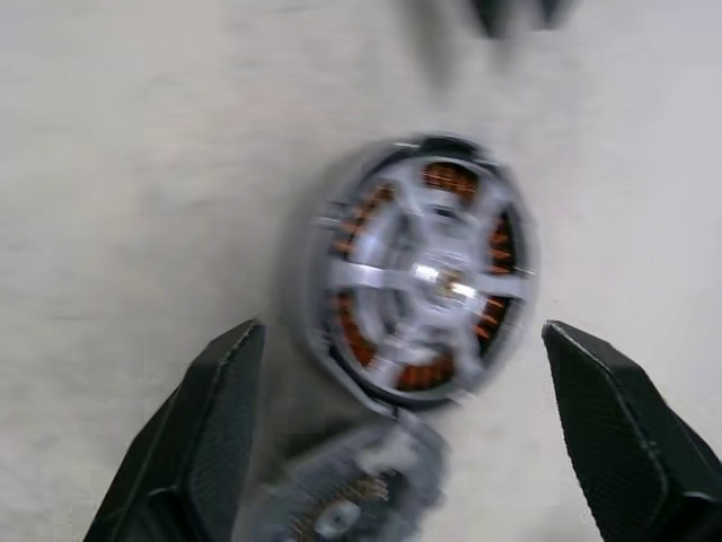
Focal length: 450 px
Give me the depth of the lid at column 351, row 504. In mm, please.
150mm
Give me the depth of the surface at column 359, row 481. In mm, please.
149mm
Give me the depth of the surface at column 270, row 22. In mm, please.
133mm
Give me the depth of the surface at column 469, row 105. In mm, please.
178mm
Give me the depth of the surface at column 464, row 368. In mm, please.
164mm
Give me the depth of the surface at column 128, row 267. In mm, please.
118mm
